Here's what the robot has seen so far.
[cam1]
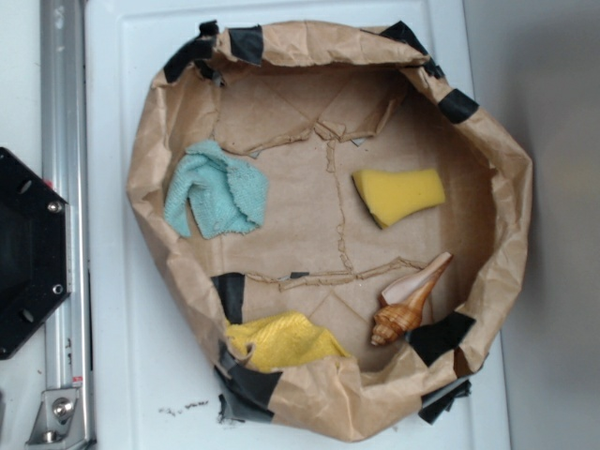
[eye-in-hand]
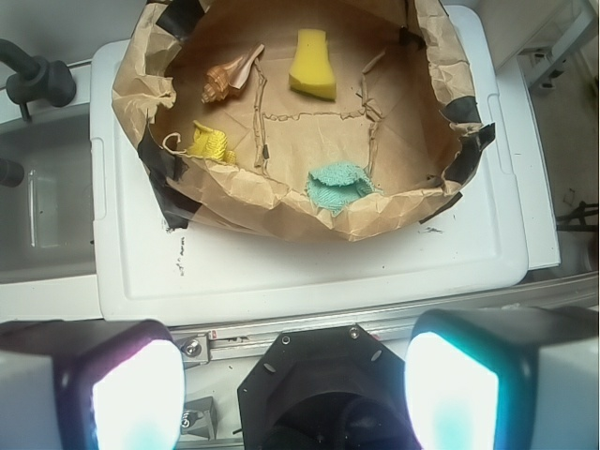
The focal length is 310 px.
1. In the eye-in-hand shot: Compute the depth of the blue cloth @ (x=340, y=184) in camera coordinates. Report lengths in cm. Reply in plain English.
The depth at the blue cloth @ (x=340, y=184) is 28.3 centimetres.
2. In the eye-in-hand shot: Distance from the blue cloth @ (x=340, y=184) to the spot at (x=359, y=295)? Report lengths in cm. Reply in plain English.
Straight-line distance, the spot at (x=359, y=295) to the blue cloth @ (x=340, y=184): 10.8 centimetres.
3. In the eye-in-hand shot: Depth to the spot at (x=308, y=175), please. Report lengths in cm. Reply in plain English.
The z-distance from the camera to the spot at (x=308, y=175) is 29.2 centimetres.
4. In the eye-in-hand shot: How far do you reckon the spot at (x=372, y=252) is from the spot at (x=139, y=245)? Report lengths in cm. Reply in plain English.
The Euclidean distance from the spot at (x=372, y=252) to the spot at (x=139, y=245) measures 23.2 centimetres.
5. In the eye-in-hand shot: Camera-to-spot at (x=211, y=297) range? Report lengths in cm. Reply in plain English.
The picture puts the spot at (x=211, y=297) at a depth of 30.0 centimetres.
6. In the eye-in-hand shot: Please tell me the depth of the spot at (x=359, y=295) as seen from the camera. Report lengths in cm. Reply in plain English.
The range from the camera to the spot at (x=359, y=295) is 29.8 centimetres.
